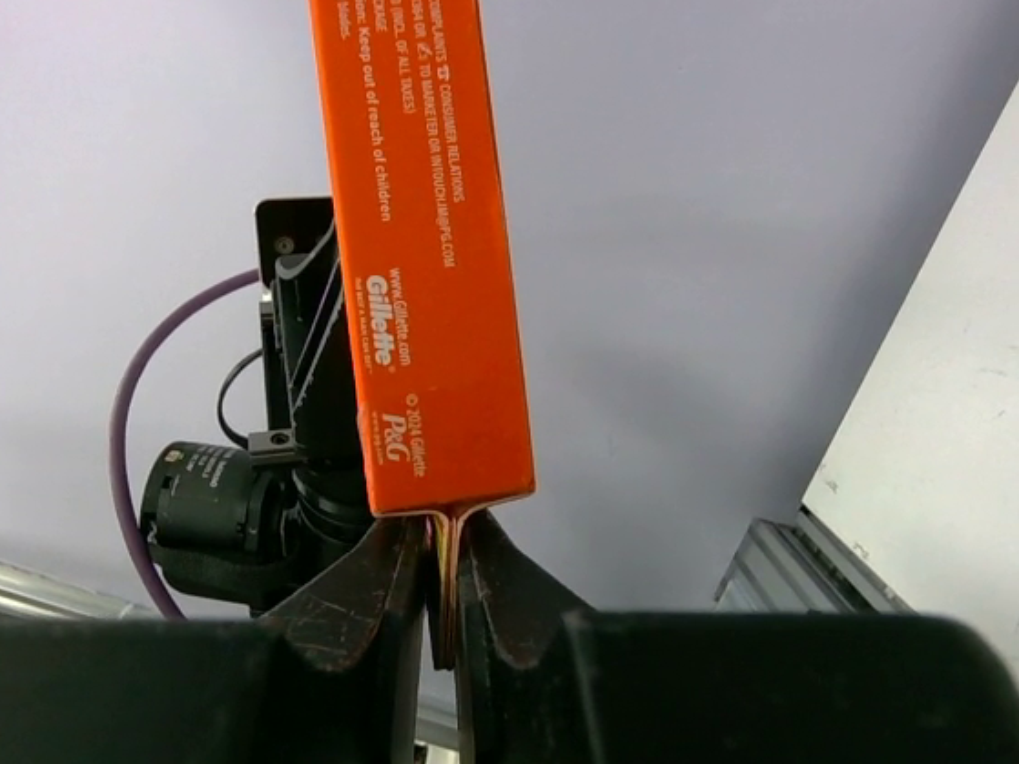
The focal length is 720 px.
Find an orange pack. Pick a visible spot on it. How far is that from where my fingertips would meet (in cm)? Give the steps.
Where the fingertips would meet: at (425, 494), depth ≈ 14.9 cm
Orange pack: at (396, 31), depth ≈ 9.5 cm
Ahead = object depth - fingertip depth = 9.5 - 14.9 = -5.4 cm
Right of the fingertips ≈ -0.3 cm
Down from the fingertips ≈ -6.8 cm
Straight-line distance = sqrt(ahead^2 + right^2 + down^2) = sqrt((-5.4)^2 + (-0.3)^2 + (-6.8)^2) = 8.7 cm
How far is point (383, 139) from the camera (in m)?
0.095
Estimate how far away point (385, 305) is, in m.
0.095
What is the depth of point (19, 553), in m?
0.694
